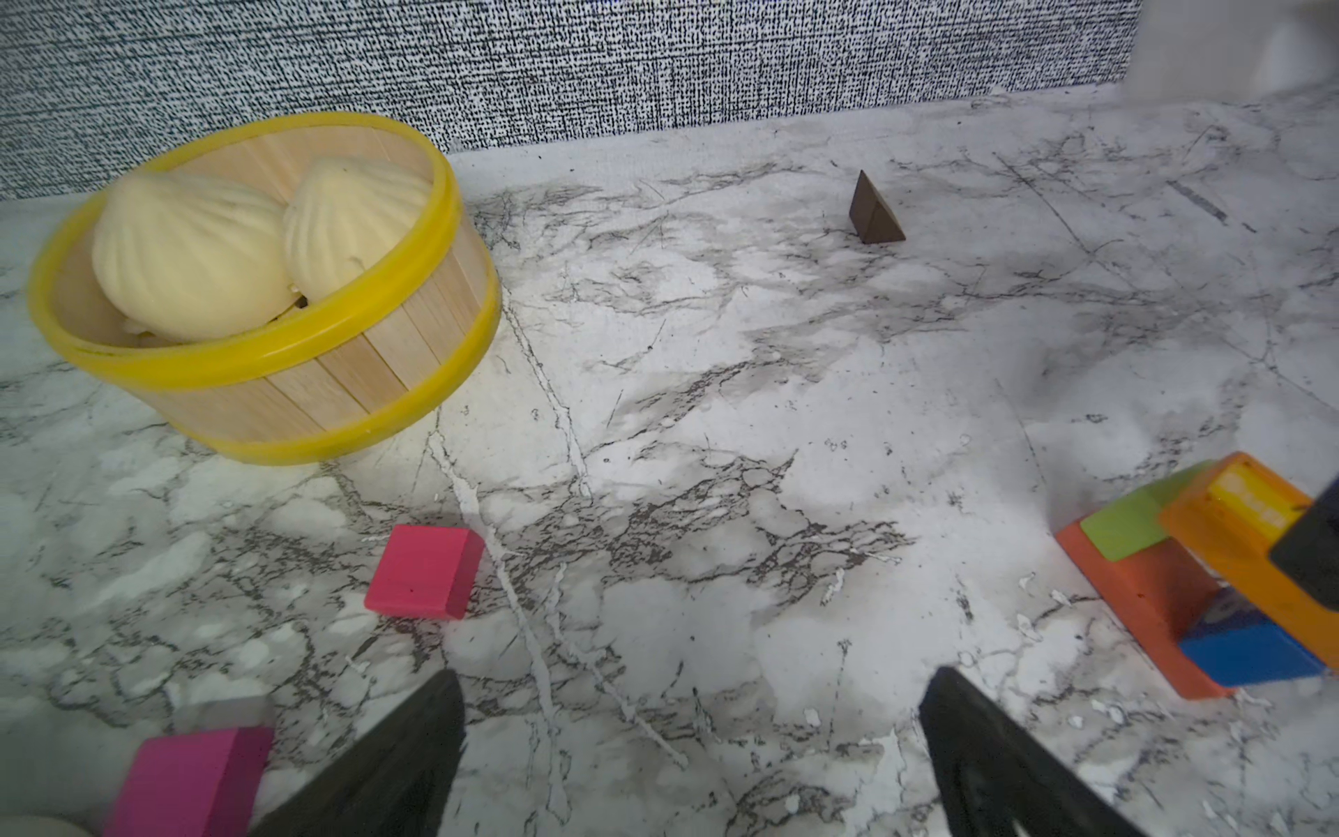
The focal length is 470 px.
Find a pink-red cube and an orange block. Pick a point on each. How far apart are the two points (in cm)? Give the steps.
Pink-red cube: pixel (429, 559), depth ≈ 17.4 cm
Orange block: pixel (1155, 588), depth ≈ 16.2 cm
Difference across the image ≈ 25.8 cm
Depth difference = 17.4 - 16.2 = 1.2 cm
Total distance = √(difference across the image² + depth difference²) = √(25.8² + 1.2²) = 25.8 cm
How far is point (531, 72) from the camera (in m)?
0.354
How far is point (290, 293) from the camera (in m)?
0.222
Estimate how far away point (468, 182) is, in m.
0.327
